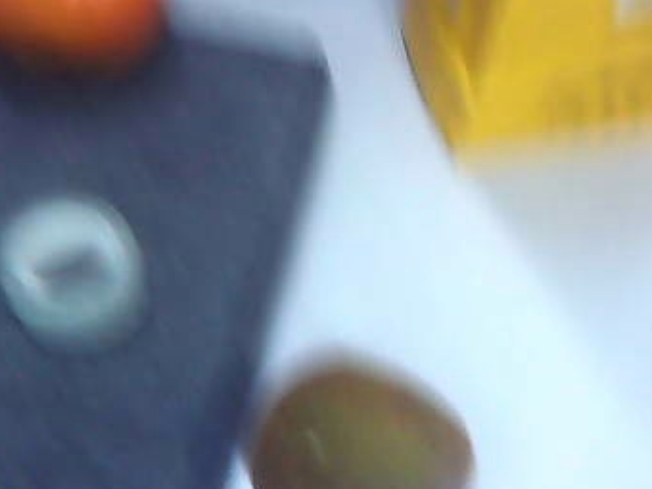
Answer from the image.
Q1. Camera-to-kiwifruit @ (363, 451) range?
A1. 254 millimeters.

Q2. How far into the scene is the spot at pixel (256, 372), counting from the camera?
A2. Maybe 316 millimeters.

Q3. How far from the camera would you say the spot at pixel (413, 321) is?
A3. About 333 millimeters.

